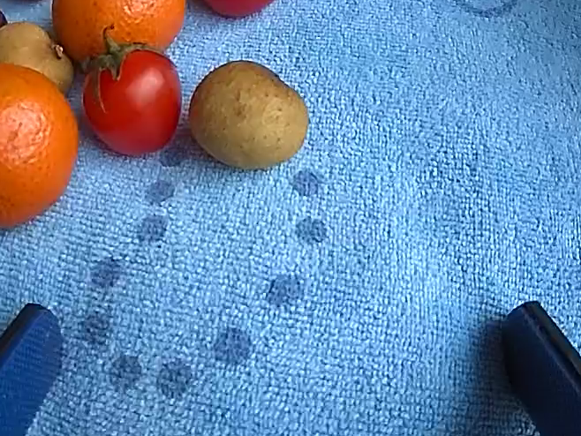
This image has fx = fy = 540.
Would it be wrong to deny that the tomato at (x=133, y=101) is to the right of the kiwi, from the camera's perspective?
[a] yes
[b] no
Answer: [b] no
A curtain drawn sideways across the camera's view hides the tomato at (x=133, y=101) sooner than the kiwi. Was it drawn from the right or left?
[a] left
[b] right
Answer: [a] left
